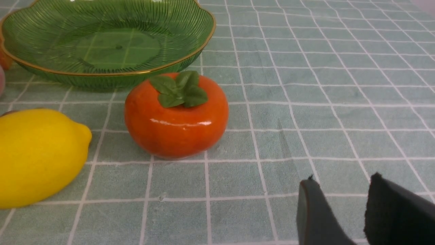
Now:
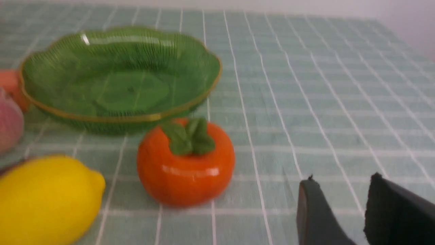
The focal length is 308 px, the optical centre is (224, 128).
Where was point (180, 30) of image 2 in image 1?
out of view
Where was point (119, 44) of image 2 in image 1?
[106, 1]
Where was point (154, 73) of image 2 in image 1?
[144, 31]
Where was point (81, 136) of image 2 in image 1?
[67, 92]
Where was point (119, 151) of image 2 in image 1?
[107, 106]
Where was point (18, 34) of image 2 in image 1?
out of view
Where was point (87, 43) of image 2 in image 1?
[73, 1]
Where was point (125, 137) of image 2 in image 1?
[114, 94]
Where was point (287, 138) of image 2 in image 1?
[283, 92]
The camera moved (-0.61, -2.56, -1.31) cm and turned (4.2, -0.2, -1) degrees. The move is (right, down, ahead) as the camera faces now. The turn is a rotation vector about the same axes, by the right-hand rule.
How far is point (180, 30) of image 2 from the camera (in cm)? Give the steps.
In image 1: out of view, so can't triangulate
Estimated depth ≈ 60.5 cm
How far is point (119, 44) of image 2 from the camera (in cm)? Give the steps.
In image 1: (106, 1)
Lens distortion: small
Corrected for the turn = (106, 1) rotated by (-4.2, 0.2, 1) degrees = (112, 25)
Disparity in y = 25 - 44 = -19 px
Pixels from centre = 25 - 128 = -103 px
Depth = (focal length × move down - pixels from centre × move ahead) / disparity = (308 × (-2.56) - (-103) × (-1.31)) / (-19) = (-788.48 - 134.93) / (-19) = -923.41 / (-19) = 48.6 cm
